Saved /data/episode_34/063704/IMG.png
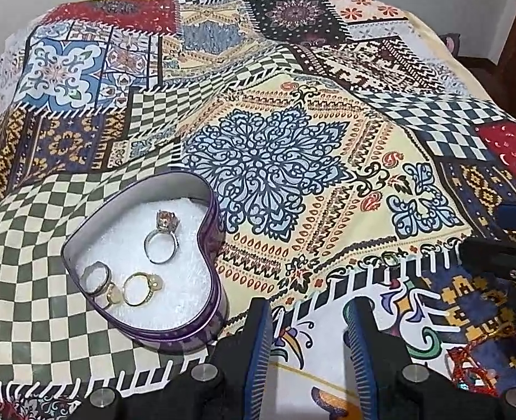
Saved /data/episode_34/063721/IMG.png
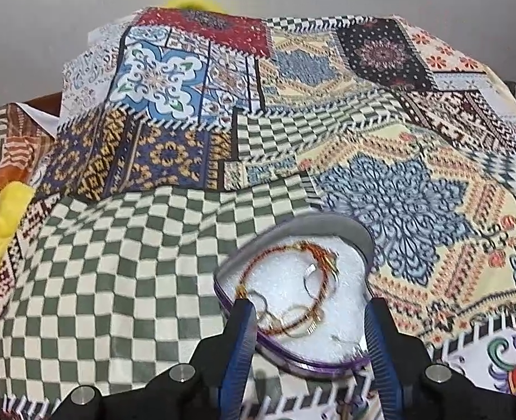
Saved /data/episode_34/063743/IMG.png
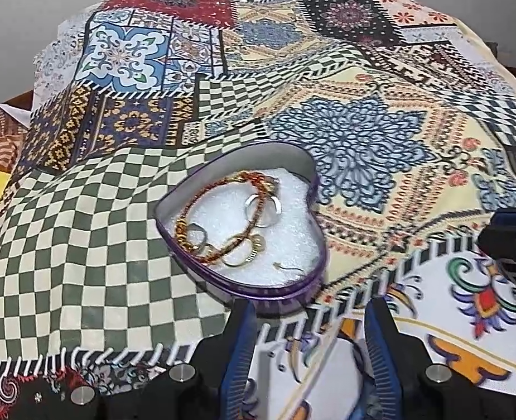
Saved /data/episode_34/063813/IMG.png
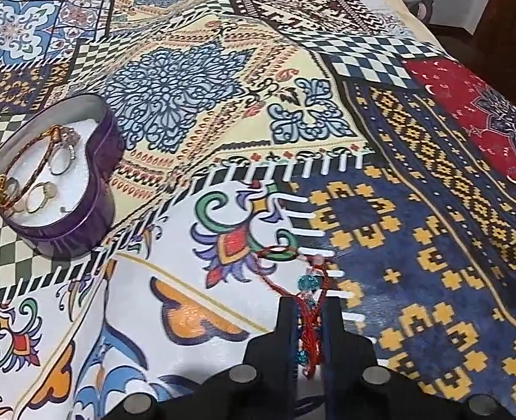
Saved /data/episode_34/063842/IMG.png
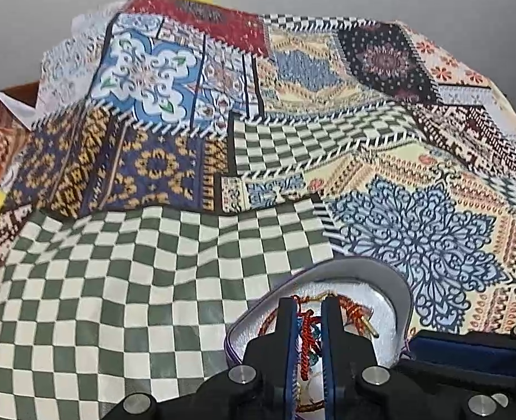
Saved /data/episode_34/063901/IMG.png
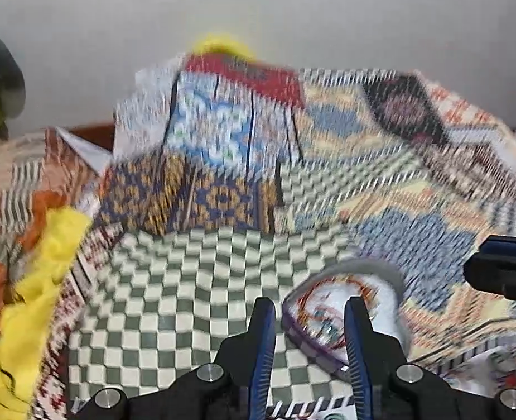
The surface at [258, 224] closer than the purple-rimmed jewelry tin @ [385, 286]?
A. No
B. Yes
A. No
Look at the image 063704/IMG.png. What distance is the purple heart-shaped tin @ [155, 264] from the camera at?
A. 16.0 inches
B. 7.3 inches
B. 7.3 inches
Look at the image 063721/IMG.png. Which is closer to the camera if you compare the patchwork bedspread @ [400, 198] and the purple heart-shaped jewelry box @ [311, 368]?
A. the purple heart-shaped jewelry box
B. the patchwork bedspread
A. the purple heart-shaped jewelry box
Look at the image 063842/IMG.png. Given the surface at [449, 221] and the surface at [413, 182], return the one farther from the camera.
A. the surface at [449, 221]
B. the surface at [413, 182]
B. the surface at [413, 182]
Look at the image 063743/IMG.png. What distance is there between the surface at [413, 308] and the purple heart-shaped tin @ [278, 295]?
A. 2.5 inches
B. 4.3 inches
A. 2.5 inches
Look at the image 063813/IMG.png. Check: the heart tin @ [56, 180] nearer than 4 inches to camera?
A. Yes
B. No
B. No
